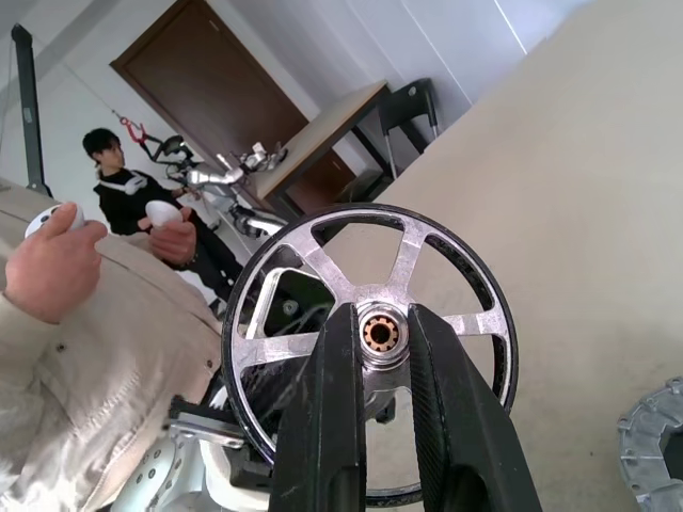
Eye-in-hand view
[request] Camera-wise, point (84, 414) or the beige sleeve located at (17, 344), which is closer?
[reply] the beige sleeve located at (17, 344)
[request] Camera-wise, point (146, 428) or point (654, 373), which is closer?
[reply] point (654, 373)
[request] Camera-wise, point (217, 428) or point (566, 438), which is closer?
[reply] point (217, 428)
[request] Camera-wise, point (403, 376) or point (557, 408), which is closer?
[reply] point (403, 376)
